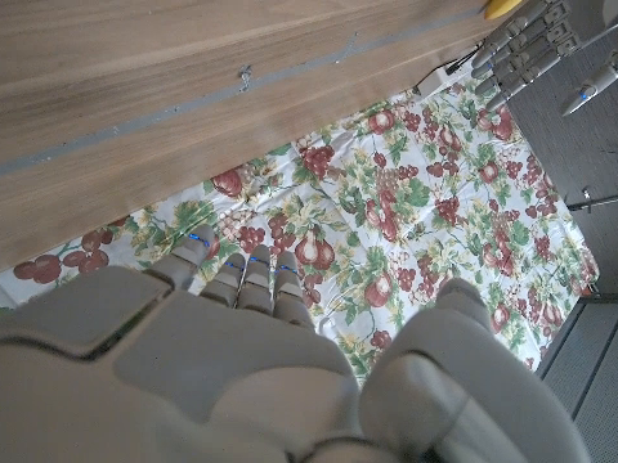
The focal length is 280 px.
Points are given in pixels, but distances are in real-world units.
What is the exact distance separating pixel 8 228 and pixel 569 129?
2.251 metres

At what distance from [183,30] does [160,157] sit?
192 mm

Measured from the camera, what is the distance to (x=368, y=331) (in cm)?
63.8

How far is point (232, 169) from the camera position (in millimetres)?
597

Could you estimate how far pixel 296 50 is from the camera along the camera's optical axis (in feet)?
1.104

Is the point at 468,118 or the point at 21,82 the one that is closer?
the point at 21,82

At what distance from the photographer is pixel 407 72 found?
0.685 m

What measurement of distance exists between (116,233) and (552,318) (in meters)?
1.195

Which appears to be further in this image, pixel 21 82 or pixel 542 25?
pixel 542 25

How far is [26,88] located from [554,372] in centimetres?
222.8

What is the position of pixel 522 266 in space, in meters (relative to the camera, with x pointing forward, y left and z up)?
(0.893, -0.648, -0.100)

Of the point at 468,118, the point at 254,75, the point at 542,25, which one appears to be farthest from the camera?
the point at 468,118

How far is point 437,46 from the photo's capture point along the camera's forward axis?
25.32 inches

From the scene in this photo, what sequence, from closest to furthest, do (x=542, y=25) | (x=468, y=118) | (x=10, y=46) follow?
(x=10, y=46)
(x=542, y=25)
(x=468, y=118)

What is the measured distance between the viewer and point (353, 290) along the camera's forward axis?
64.3cm

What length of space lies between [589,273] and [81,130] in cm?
139.4

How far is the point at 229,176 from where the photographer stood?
0.590m

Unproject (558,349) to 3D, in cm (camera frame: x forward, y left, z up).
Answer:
(170.8, -145.1, -63.7)

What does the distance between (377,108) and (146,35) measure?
0.679 meters

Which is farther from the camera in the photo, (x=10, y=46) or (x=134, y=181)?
(x=134, y=181)

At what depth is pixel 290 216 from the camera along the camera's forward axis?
63.7cm

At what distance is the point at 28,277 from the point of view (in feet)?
1.399

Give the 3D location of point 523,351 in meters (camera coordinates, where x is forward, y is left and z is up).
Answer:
(0.823, -0.604, -0.315)
